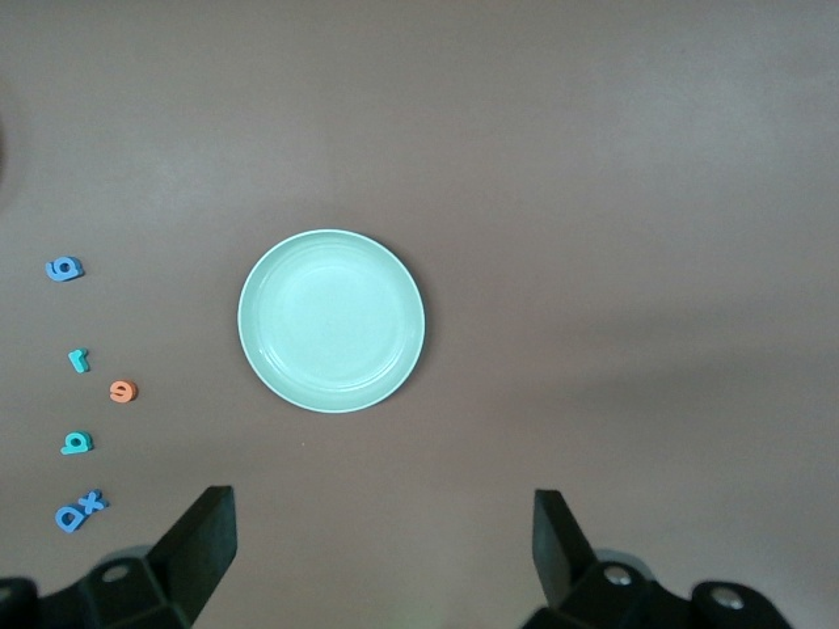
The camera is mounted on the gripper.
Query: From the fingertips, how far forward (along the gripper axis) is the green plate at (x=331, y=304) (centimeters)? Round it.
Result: 40 cm
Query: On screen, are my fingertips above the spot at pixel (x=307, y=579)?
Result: yes
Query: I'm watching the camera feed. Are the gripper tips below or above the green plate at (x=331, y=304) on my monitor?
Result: below
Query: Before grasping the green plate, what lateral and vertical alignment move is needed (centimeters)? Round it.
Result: left 9 cm, then up 3 cm
